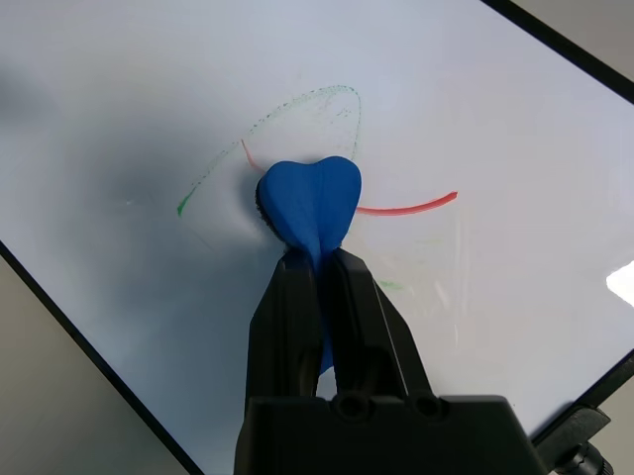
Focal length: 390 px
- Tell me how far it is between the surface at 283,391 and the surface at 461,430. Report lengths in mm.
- 33 mm.
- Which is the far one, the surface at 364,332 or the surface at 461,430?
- The surface at 364,332.
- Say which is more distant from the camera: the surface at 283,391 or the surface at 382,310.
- The surface at 382,310.
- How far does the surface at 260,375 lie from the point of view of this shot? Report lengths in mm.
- 81 mm.
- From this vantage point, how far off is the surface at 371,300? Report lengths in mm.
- 100 mm.
